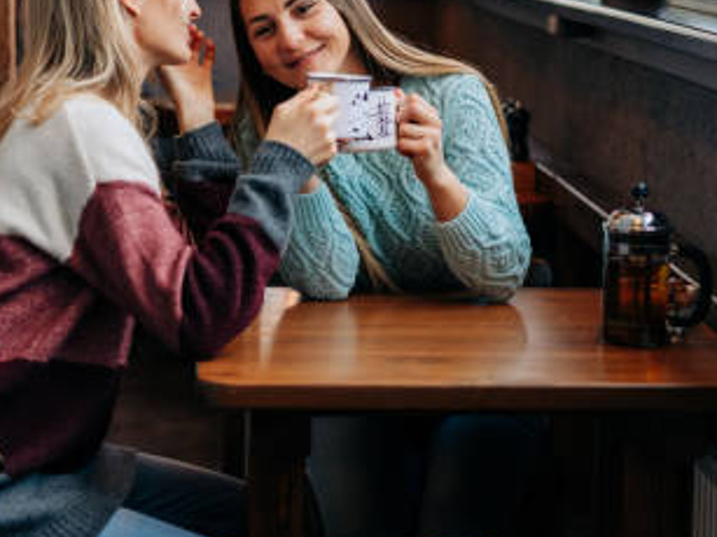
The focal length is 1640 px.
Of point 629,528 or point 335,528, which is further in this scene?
point 335,528

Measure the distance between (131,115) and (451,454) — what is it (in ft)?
2.52

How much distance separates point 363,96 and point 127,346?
0.48 meters

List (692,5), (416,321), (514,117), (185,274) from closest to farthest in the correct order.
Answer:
(185,274) < (416,321) < (692,5) < (514,117)

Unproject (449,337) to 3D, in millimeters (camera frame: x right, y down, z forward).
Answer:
(122, 92, 2211)

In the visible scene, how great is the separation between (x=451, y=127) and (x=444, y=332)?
48cm

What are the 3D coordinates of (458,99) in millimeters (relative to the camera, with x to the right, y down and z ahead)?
(162, -273, 2642)

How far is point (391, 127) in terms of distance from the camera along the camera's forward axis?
7.32ft

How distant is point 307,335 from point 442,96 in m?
0.60

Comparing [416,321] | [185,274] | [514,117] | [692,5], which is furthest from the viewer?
[514,117]

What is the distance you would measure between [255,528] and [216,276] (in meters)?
0.33

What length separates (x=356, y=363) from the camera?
6.75ft

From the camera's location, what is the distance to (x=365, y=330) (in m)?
2.26

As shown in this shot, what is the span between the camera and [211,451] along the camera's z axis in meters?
4.25

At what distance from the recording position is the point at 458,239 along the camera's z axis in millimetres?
2390

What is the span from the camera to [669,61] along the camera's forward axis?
258 cm

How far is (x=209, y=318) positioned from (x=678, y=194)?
1070 millimetres

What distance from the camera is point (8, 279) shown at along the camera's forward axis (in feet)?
6.41

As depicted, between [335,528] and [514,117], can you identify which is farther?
[514,117]

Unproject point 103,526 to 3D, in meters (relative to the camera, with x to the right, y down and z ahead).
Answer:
(-0.30, 0.31, 1.97)

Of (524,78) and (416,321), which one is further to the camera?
(524,78)

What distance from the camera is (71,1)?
2122 millimetres

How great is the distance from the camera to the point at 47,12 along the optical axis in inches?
83.9
